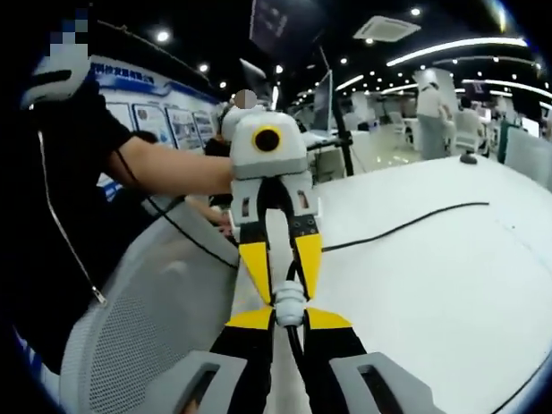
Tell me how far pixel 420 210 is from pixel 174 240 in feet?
1.637

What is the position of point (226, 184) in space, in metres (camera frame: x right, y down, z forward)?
(-0.081, -0.037, 0.303)

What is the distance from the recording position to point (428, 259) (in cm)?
22.4

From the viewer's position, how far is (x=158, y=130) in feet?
7.655

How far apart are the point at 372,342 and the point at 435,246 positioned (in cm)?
21.0

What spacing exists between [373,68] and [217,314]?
18.630 ft

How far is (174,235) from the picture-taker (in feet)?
0.901

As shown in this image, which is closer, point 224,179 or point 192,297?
point 192,297

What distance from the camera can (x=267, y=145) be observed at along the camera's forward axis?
174 millimetres

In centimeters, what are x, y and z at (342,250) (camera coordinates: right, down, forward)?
(11.6, 7.6, 31.1)

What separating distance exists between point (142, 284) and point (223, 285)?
0.144 metres

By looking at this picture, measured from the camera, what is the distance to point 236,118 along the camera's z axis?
18.3cm

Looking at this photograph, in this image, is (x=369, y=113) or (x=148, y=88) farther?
(x=369, y=113)

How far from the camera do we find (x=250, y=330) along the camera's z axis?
74mm

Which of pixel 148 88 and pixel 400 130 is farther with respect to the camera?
pixel 400 130

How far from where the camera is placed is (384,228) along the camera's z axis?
1.080 feet

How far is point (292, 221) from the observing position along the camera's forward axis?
158 mm
